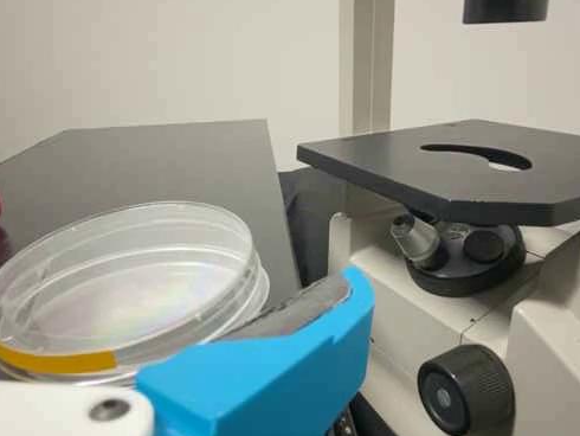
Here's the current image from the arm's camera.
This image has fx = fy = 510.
How do the surface at [0, 133] and the surface at [372, 277] compare, which is closer to the camera? surface at [372, 277]
what depth is the surface at [203, 164] at
(Unit: centimetres) 44.5
What's the length of the vector from the surface at [575, 314] to the surface at [414, 11]? (Unit: centimetres) 87.4
